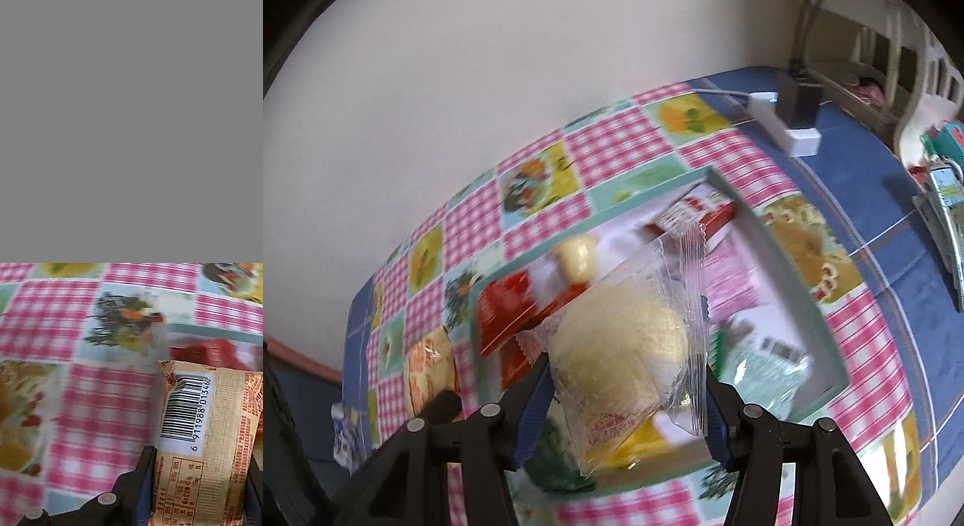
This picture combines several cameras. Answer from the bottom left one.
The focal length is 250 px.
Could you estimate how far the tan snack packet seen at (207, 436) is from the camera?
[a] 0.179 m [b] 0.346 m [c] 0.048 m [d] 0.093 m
[d] 0.093 m
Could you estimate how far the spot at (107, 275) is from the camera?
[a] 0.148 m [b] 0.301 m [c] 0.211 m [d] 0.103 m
[b] 0.301 m
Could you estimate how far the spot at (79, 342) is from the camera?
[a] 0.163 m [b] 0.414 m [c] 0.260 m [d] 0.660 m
[c] 0.260 m
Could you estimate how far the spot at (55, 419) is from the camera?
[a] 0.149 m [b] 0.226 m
[b] 0.226 m
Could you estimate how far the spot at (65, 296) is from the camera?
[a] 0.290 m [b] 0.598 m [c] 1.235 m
[a] 0.290 m
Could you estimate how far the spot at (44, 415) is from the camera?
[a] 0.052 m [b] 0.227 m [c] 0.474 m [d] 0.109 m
[b] 0.227 m
